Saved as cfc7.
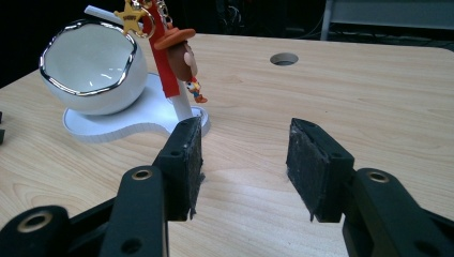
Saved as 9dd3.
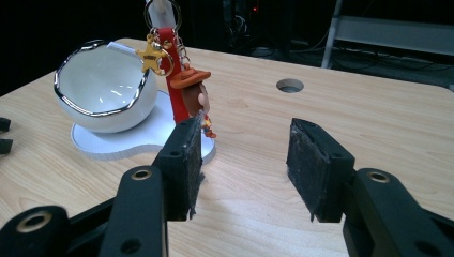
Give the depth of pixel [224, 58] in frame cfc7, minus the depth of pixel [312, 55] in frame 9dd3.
-140.5 centimetres
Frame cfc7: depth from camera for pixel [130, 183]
around 6.6 centimetres
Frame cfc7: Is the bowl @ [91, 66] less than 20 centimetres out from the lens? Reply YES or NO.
NO
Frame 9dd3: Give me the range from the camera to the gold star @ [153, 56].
around 20.1 centimetres
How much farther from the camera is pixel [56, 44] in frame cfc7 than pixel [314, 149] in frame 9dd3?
23.6 centimetres
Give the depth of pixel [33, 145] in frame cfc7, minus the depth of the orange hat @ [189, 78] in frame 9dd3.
13.8 centimetres
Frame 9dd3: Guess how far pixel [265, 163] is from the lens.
around 30.2 centimetres
